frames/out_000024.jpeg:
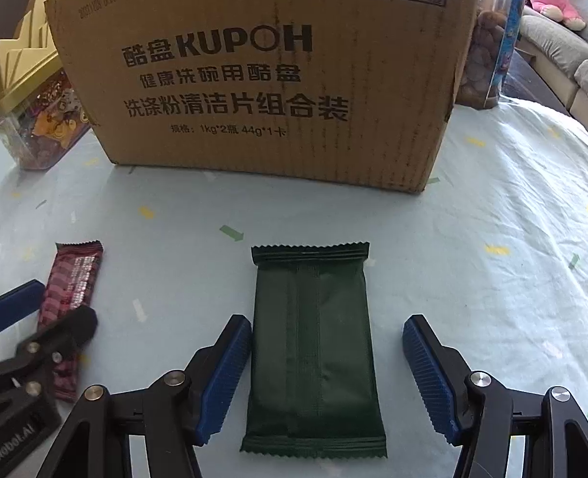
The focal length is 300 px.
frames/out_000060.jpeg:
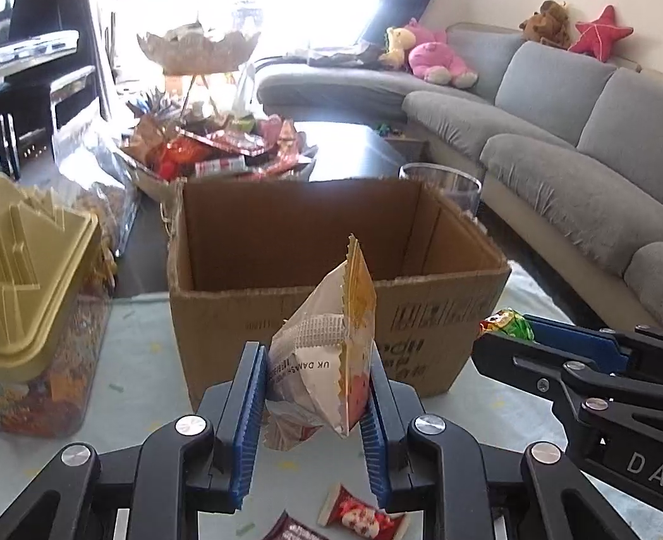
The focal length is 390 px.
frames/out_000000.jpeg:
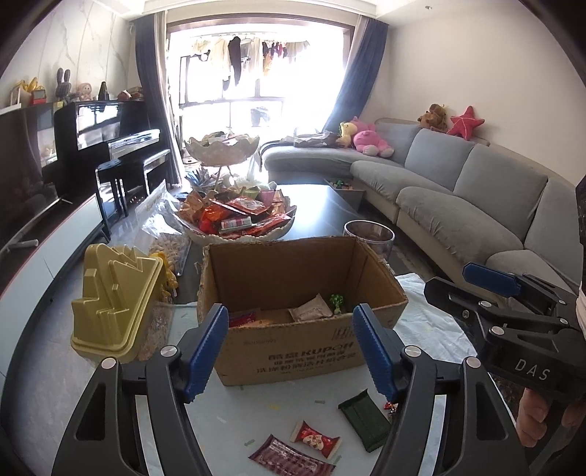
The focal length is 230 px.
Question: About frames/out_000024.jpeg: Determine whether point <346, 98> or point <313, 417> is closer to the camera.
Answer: Point <313, 417>

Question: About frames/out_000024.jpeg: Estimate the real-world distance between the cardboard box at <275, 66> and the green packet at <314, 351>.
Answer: 12 cm

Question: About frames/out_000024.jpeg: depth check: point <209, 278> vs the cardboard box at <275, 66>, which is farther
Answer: Point <209, 278>

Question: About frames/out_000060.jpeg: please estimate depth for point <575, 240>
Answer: 91 cm

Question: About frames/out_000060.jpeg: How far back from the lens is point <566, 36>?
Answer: 158 cm

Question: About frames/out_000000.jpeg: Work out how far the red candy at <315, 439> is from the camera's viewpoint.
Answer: 20 cm

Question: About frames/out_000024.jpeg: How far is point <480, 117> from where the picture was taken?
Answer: 20 cm

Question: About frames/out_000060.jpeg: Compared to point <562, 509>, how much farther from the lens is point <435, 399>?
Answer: 29 cm

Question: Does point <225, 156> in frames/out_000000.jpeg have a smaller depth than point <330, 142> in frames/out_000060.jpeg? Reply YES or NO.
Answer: YES

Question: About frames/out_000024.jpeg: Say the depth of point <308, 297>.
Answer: 12 cm

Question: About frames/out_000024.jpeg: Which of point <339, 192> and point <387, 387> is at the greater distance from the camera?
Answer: Point <339, 192>

